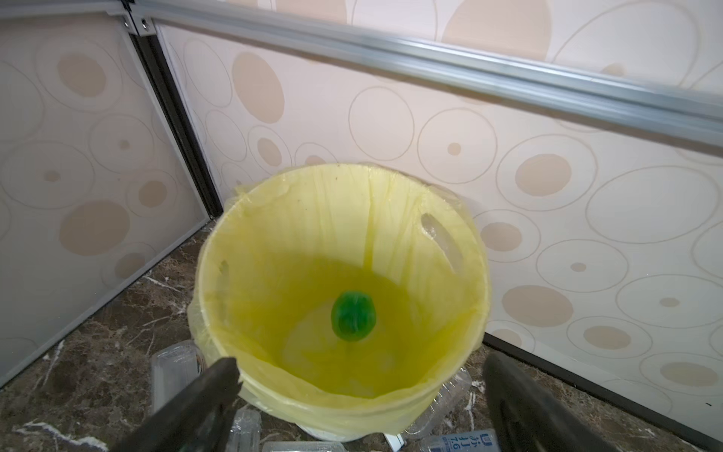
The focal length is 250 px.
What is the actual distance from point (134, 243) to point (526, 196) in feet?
2.479

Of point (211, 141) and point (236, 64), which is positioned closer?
point (236, 64)

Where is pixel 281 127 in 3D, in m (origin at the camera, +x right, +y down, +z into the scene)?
(-0.143, -0.163, 0.457)

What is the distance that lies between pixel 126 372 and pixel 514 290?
0.668 meters

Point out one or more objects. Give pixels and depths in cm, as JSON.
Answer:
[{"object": "green bottle", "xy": [354, 315], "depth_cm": 42.3}, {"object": "yellow liner", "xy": [313, 203], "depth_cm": 35.8}, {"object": "bin", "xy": [475, 274], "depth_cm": 24.5}]

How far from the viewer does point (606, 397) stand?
45.4 cm

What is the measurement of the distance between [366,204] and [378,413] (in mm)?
251

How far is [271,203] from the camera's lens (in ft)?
1.001

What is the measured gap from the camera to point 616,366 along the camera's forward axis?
44.7 centimetres

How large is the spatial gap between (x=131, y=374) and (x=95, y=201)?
29.8cm

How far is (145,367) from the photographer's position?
421mm

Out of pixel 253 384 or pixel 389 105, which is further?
pixel 389 105

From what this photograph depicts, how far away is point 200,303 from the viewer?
7.49 inches

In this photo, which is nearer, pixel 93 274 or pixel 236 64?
pixel 236 64

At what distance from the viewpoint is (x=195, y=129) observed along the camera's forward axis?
0.561 metres

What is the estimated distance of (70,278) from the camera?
0.469m

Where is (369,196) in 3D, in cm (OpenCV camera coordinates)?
(1.1, -3.7, 36.0)

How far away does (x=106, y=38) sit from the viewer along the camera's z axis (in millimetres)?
409
